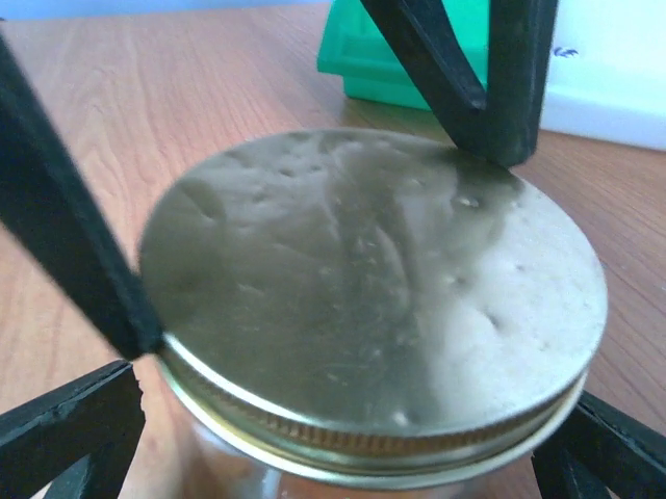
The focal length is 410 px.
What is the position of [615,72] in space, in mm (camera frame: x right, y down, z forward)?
(146, -92, 209)

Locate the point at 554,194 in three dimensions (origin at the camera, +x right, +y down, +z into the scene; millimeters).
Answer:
(110, -27, 203)

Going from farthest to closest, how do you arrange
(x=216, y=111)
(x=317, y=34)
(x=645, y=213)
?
(x=317, y=34)
(x=216, y=111)
(x=645, y=213)

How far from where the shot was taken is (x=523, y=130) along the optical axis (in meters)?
0.087

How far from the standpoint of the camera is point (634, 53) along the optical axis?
1.057 feet

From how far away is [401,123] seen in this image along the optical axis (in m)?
0.263

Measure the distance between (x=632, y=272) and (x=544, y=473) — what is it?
114 millimetres

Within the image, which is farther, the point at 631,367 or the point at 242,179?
the point at 631,367

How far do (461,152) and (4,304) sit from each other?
16.5cm

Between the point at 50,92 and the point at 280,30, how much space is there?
0.780 ft

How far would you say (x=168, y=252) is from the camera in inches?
2.68

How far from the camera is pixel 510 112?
0.088 metres

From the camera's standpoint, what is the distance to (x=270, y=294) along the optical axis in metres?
0.062

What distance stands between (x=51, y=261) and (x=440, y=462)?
0.052 meters

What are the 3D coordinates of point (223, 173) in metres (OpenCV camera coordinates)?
(-0.024, -0.016, 0.087)

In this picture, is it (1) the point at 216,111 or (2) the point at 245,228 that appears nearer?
(2) the point at 245,228

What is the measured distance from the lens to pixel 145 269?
0.065m

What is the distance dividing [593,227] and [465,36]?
9.78 inches

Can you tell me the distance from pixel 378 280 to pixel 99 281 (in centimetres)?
3.9

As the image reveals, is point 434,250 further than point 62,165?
Yes

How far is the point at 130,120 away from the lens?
264 millimetres

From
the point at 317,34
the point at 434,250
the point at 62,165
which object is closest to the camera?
the point at 62,165

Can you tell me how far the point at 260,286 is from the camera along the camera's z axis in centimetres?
6.3
